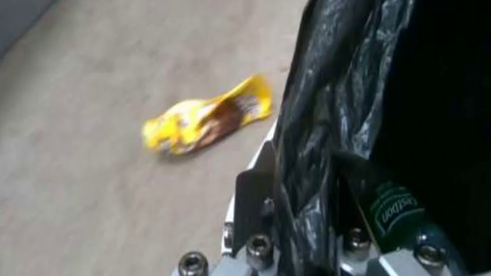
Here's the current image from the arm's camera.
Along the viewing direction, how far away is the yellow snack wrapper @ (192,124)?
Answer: Around 17.9 in.
